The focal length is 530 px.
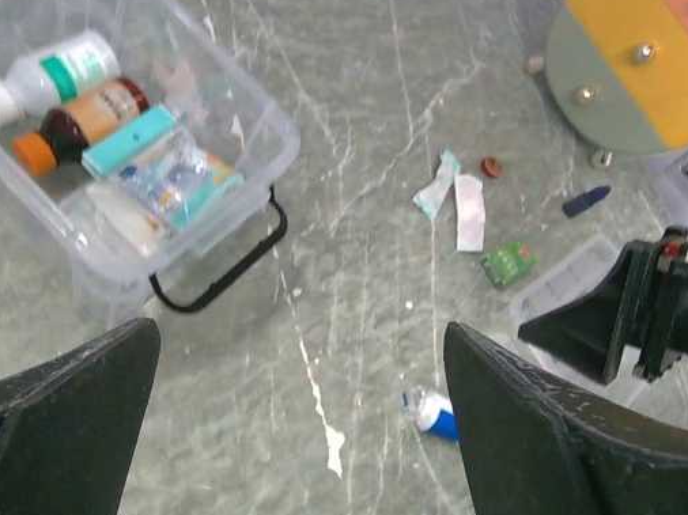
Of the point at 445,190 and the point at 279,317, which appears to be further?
the point at 445,190

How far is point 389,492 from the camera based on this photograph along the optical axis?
0.423m

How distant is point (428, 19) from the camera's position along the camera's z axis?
2.233 feet

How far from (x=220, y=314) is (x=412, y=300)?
0.184m

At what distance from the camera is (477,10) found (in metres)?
0.737

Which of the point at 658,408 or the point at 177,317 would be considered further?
the point at 658,408

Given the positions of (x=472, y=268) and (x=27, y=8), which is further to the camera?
(x=472, y=268)

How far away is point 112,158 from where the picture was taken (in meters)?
0.378

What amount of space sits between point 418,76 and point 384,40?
0.191 feet

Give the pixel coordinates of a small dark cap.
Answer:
(589, 194)

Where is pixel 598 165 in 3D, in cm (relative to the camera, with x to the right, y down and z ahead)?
(33.6, -12.2, 71.6)

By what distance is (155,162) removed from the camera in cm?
39.1

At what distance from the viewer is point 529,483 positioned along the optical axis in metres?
0.088

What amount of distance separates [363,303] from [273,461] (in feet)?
0.514

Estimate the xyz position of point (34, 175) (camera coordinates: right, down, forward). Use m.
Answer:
(-0.230, -0.061, 0.385)

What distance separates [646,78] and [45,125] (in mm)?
617

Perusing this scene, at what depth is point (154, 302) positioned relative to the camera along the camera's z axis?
15.52 inches

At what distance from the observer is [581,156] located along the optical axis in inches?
28.21
